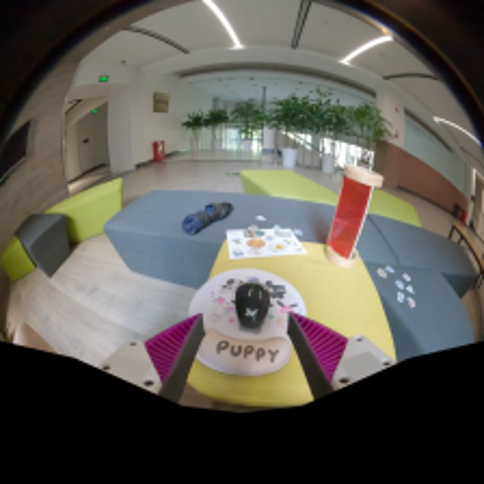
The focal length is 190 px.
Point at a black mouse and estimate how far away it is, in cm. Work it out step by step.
Position in the image: (253, 301)
Edges: (236, 305), (269, 305)
Size in pixels = 269 - 236 = 33 px
Actual size: about 5.6 cm
Depth = focal length * actual size / size in pixels = 190 * 5.6 / 33 = 32.2 cm
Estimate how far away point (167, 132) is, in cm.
472.0
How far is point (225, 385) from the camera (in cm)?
21.9
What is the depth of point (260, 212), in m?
0.801
